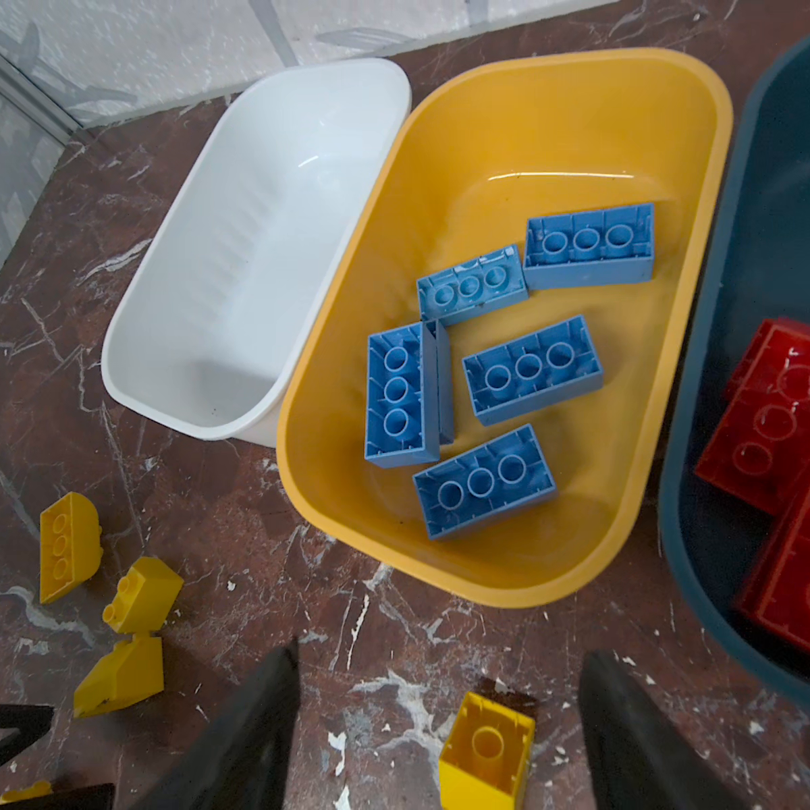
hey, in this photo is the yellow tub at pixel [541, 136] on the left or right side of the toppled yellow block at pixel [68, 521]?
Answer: Right.
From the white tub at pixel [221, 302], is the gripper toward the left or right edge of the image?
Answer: Right.
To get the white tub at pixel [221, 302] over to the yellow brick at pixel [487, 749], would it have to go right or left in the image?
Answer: Right.
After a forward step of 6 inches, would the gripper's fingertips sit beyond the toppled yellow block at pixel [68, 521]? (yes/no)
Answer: No.
